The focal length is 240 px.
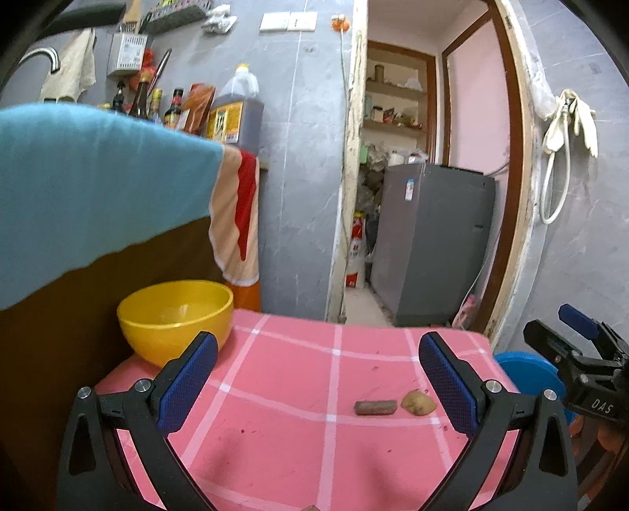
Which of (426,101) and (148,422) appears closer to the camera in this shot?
(148,422)

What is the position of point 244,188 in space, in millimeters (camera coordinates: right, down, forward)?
(-136, -145, 432)

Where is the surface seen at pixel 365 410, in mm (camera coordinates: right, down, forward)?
(47, 138, 197)

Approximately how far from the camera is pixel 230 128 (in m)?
0.43

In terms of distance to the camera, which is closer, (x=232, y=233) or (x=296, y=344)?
(x=296, y=344)

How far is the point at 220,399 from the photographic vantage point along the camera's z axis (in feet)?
0.62

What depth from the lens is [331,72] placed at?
52.5 centimetres

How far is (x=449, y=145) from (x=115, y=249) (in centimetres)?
200.4

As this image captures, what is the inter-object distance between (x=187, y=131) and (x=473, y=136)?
1588 millimetres

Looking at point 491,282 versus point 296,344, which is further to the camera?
point 491,282

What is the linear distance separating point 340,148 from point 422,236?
0.64 m

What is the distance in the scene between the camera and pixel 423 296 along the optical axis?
1.15m

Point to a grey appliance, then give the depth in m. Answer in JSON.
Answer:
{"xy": [432, 243], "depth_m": 1.056}

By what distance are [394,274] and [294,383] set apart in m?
1.10

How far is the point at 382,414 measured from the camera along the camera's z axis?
0.648 ft

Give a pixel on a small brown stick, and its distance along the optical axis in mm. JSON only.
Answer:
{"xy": [375, 407], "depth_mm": 197}

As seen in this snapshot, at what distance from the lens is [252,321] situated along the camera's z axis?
12.75 inches

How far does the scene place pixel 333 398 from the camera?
8.61 inches

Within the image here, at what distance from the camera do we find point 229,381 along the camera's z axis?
21.2cm

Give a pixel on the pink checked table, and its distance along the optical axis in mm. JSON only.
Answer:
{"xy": [275, 424], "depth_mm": 177}

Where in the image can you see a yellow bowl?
(175, 318)
